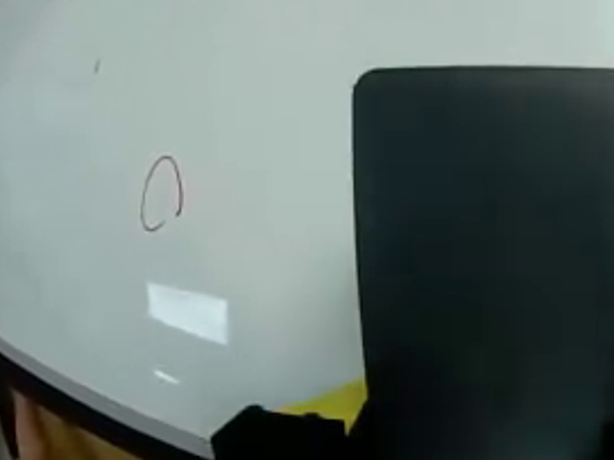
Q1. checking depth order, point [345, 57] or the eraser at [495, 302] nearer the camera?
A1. The eraser at [495, 302]

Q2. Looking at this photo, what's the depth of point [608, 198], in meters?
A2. 0.068 meters

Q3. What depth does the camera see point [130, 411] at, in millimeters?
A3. 318 millimeters

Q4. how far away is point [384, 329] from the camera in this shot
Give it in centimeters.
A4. 8.7 centimeters

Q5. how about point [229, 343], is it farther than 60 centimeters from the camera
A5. No

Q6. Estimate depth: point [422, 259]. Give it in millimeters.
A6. 82 millimeters

